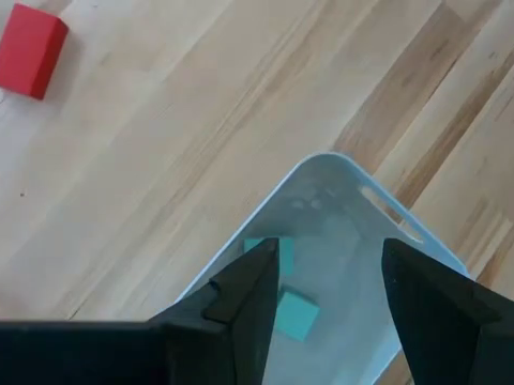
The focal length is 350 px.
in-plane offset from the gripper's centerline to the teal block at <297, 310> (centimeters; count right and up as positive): (-1.7, -11.9)
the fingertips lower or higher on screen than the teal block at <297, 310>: higher
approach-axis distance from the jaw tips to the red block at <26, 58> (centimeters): 16.4
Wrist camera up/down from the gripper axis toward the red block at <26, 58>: up
